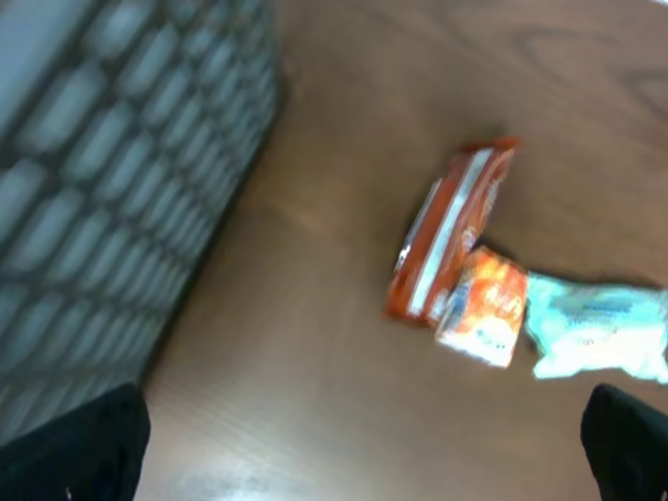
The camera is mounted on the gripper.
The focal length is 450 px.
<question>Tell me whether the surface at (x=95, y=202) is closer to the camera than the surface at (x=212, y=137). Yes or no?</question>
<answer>yes</answer>
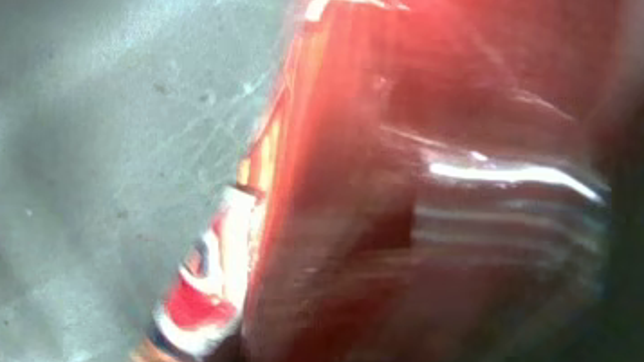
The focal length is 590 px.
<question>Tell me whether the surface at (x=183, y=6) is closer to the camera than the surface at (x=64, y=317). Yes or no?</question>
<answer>yes</answer>
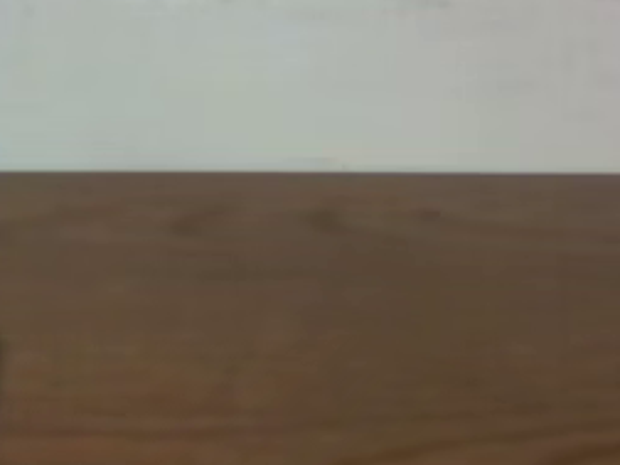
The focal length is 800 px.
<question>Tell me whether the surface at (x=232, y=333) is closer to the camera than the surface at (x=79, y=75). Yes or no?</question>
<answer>yes</answer>
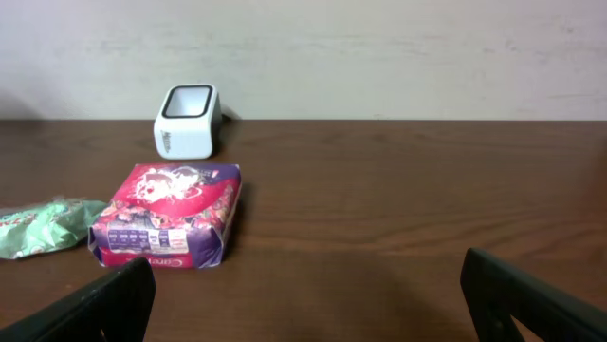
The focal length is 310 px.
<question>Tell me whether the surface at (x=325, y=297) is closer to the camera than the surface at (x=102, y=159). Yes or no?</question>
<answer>yes</answer>
